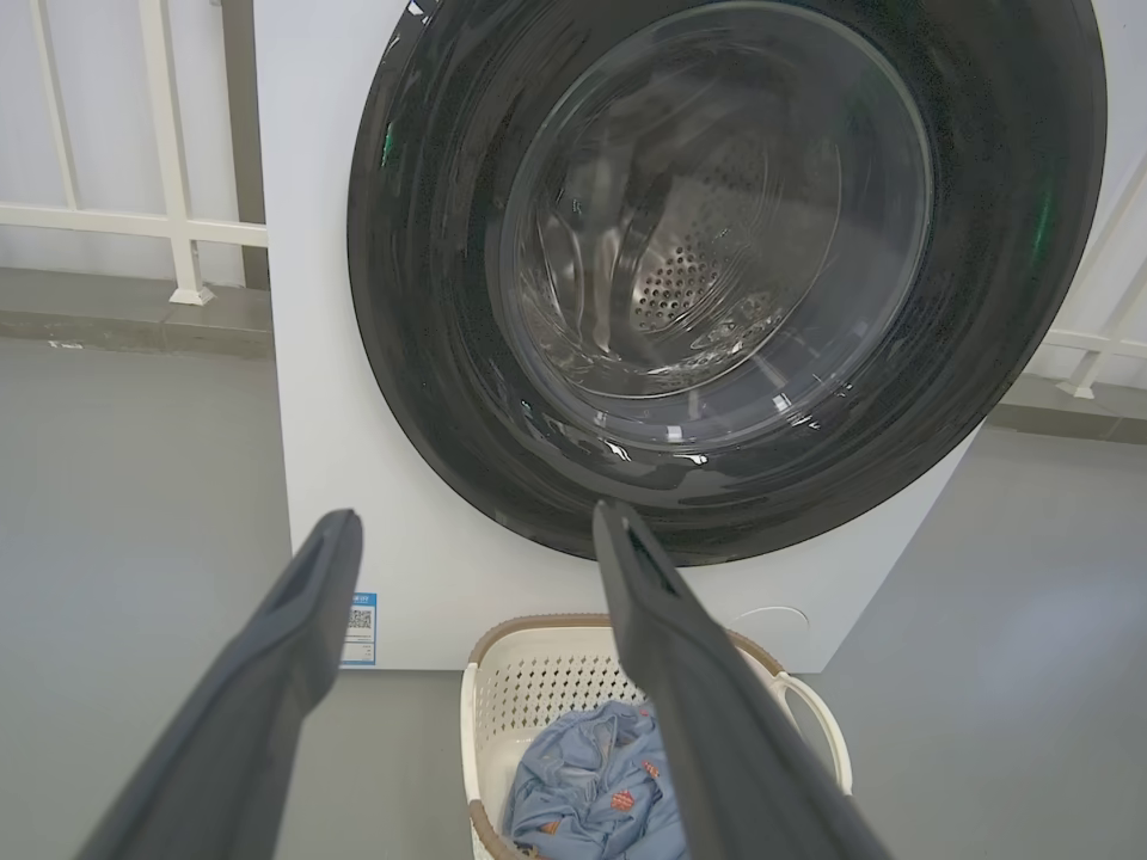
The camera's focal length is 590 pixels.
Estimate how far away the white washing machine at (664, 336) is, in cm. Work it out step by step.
Physical size: about 52.1 cm
Edge pixels: (275, 336), (1041, 336)
Size in pixels = 1041 - 275 = 766 px
Depth = focal length * physical size / size in pixels = 590 * 52.1 / 766 = 40.1 cm
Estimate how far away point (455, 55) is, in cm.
30.5
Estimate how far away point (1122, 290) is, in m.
1.326
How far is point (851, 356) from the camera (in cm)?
44.3
